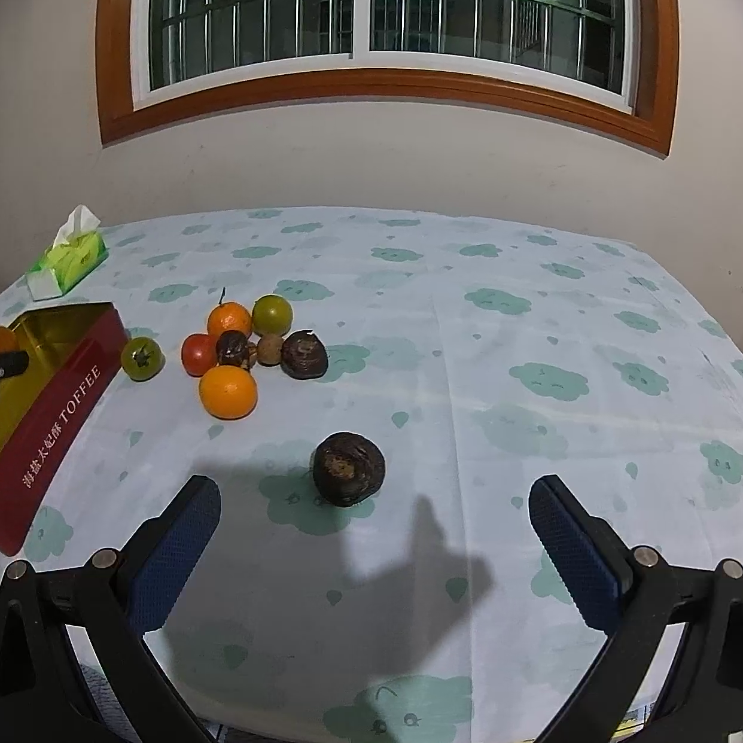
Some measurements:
<question>To crop this photo so the orange @ <226, 390> stays in but the dark fruit @ <346, 463> is cut off, which side should I trim from, left or right?</question>
<answer>Right.</answer>
<question>Which appears later when sweeping across the photo from right to left, the orange @ <226, 390> or the dark fruit @ <346, 463>?</question>
<answer>The orange.</answer>
<question>If x were measured rightward from the left edge, which of the green fruit @ <143, 361> and the image centre would have the higher x, the object or the centre?</question>
<answer>The centre.</answer>
